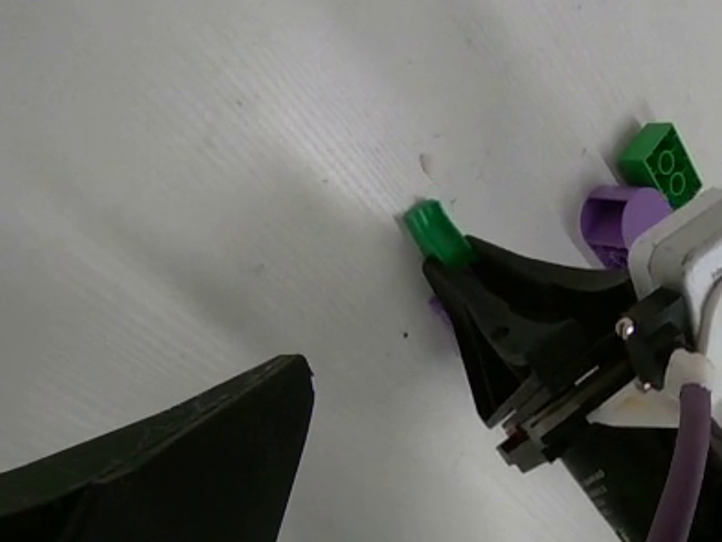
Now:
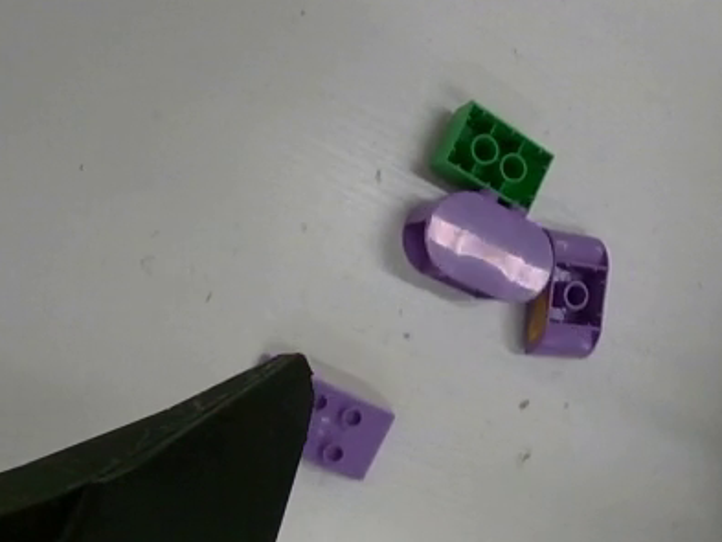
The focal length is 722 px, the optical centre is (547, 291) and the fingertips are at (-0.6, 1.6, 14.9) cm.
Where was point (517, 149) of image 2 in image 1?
[683, 171]
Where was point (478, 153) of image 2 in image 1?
[662, 163]
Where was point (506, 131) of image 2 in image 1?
[681, 154]
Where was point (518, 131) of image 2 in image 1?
[688, 158]
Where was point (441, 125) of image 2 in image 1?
[632, 132]
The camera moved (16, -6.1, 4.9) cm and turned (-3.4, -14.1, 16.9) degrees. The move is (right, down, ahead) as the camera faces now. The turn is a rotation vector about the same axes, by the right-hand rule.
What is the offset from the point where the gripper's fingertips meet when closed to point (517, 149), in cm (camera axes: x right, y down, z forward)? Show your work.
Match in image 1: (683, 171)
Lens distortion: small
Corrected for the turn = (683, 171) rotated by (3.4, 14.1, -16.9) degrees = (828, 51)
Disparity in x = 828 - 517 = 311 px
Pixels from centre = 828 - 547 = 281 px
Depth = (focal length · move right - pixels from centre · move ahead) / disparity = (722 · 16 - 281 · 4.9) / 311 = (11552 - 1376.9) / 311 = 10175.1 / 311 = 32.7 cm
Right of the camera = (x - centre x) · depth / focal length = (517 - 547) · 32.7 / 722 = -1.4 cm
Down from the camera = (y - centre y) · depth / focal length = (149 - 291) · 32.7 / 722 = -6.4 cm
Offset = (right, down, depth) - fingertips = (-1.4, -6.4, 32.7) - (-0.6, 1.6, 14.9) = (-0.8, -8.0, 17.8) cm
Between the fingers? no
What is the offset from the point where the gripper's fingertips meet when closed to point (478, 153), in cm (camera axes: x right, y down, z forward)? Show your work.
Match in image 1: (662, 163)
Lens distortion: small
Corrected for the turn = (662, 163) rotated by (3.4, 14.1, -16.9) degrees = (802, 51)
Disparity in x = 802 - 478 = 324 px
Pixels from centre = 802 - 547 = 255 px
Depth = (focal length · move right - pixels from centre · move ahead) / disparity = (722 · 16 - 255 · 4.9) / 324 = (11552 - 1249.5) / 324 = 10302.5 / 324 = 31.8 cm
Right of the camera = (x - centre x) · depth / focal length = (478 - 547) · 31.8 / 722 = -3.0 cm
Down from the camera = (y - centre y) · depth / focal length = (153 - 291) · 31.8 / 722 = -6.1 cm
Offset = (right, down, depth) - fingertips = (-3.0, -6.1, 31.8) - (-0.6, 1.6, 14.9) = (-2.4, -7.7, 16.9) cm
Between the fingers? no
